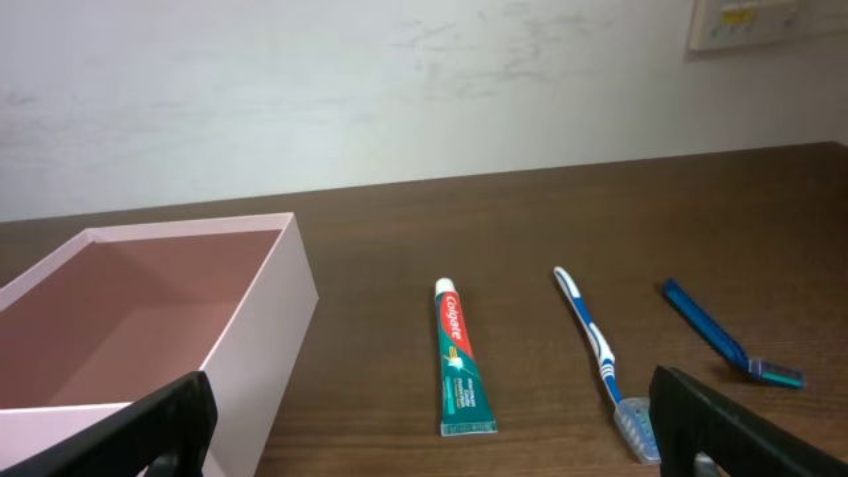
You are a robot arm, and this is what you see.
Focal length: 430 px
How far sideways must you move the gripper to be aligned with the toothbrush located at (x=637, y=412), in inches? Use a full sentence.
The TCP must translate sideways to align with the toothbrush located at (x=637, y=412), by 1.8in right.
